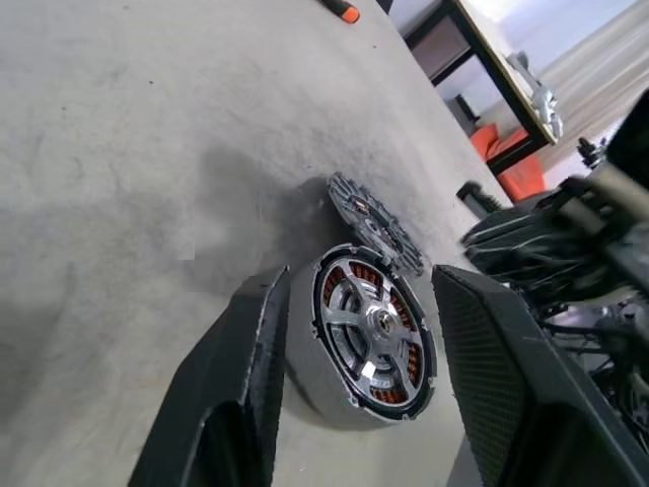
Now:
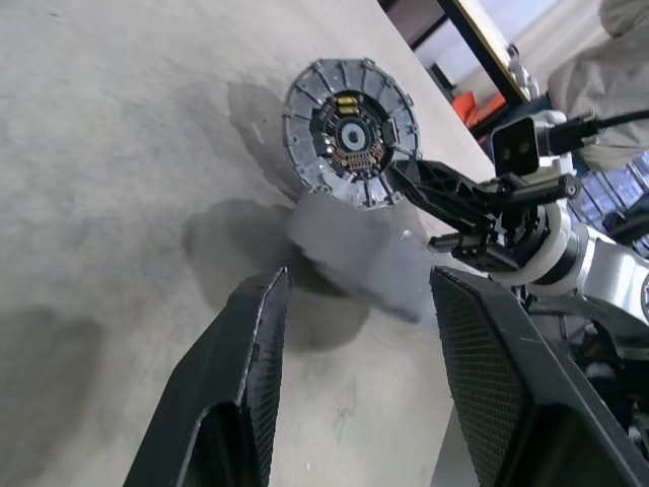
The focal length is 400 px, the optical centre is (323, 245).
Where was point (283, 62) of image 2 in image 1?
[323, 112]
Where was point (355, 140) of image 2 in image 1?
moved
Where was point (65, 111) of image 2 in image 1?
[157, 163]
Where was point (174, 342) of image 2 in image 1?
hidden
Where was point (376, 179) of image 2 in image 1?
moved
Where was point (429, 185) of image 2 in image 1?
moved
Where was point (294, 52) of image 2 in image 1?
[333, 101]
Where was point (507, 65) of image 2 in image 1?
[530, 102]
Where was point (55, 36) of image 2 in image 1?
[150, 100]
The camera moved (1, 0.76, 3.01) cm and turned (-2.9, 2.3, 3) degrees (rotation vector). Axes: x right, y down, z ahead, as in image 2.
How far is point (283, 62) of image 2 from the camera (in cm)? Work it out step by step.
Same point in image 1: (323, 112)
Lens distortion: small
With the camera's turn undone = (323, 112) rotated by (2.9, -2.3, -3) degrees = (299, 90)
Shift in y = 90 - 62 = 28 px
Pixels from centre = 90 - 245 = -155 px
Depth = (focal length · move down - pixels from centre · move ahead) / shift = (400 · 0.76 - (-155) · 3.01) / 28 = (304 - (-466.55)) / 28 = 770.55 / 28 = 27.5 cm
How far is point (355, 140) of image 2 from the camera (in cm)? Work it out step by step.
Same point in image 1: it moved, so can't triangulate
Depth by eye ≈ 23.4 cm
